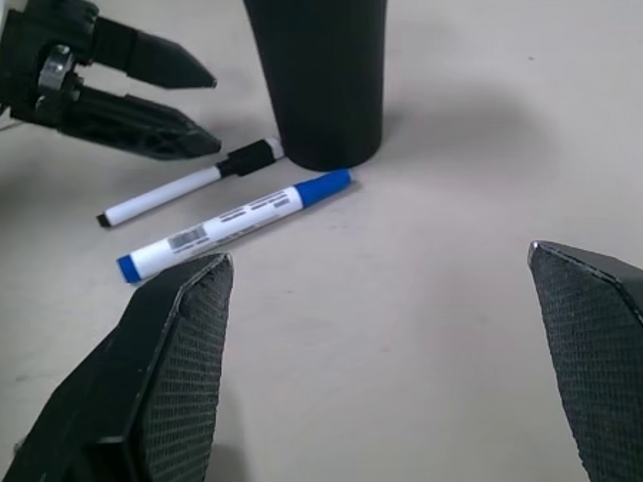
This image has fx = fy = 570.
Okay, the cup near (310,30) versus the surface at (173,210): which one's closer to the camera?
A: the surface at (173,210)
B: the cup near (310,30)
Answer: B: the cup near (310,30)
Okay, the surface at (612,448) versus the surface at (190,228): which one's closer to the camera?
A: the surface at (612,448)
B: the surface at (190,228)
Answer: A: the surface at (612,448)
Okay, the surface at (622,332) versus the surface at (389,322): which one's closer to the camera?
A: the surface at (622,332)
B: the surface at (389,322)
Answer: A: the surface at (622,332)
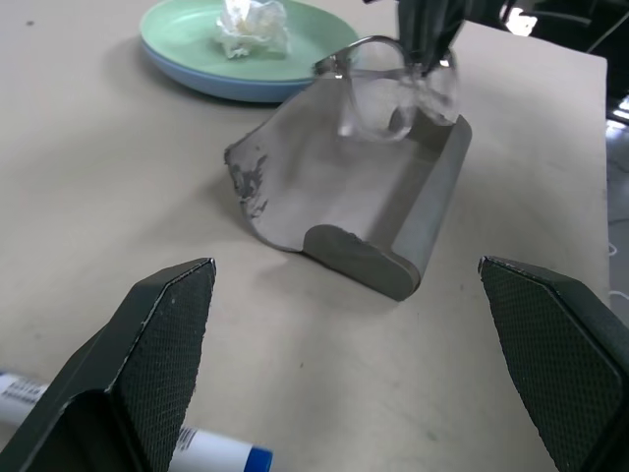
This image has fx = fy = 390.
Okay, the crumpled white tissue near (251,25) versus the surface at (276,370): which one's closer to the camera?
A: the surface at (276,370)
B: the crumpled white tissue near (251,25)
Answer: A: the surface at (276,370)
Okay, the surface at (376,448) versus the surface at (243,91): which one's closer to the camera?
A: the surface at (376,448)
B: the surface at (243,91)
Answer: A: the surface at (376,448)
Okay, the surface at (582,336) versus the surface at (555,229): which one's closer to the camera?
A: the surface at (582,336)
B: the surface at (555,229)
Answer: A: the surface at (582,336)
